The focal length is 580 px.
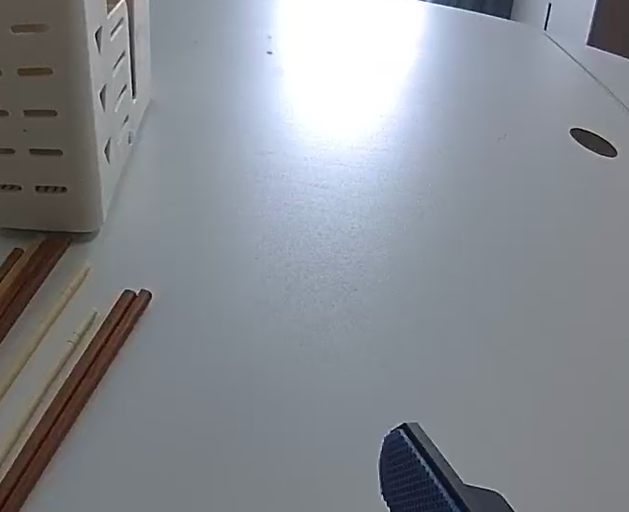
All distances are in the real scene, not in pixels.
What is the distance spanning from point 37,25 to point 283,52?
395mm

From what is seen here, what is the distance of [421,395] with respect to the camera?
265 mm

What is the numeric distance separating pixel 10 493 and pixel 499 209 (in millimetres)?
353

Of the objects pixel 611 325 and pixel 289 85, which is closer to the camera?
pixel 611 325

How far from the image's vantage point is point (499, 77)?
63.6 centimetres

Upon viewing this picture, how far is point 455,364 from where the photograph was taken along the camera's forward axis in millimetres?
283

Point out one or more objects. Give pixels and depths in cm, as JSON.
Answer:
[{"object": "holder", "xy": [41, 106], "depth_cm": 24.4}]

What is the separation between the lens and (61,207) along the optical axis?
28.1 cm

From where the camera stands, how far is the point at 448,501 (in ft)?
0.291

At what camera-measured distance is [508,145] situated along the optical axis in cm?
49.0

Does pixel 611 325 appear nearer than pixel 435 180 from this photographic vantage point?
Yes

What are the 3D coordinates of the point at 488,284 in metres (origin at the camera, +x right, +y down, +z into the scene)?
(0.106, 0.016, 0.335)

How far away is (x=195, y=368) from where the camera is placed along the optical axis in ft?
0.833

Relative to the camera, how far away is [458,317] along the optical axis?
309 mm

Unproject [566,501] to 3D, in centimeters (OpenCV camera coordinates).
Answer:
(12.3, 10.7, 23.1)

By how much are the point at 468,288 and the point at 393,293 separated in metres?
0.050

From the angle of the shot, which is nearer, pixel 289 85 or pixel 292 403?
pixel 292 403

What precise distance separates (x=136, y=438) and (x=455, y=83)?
509mm
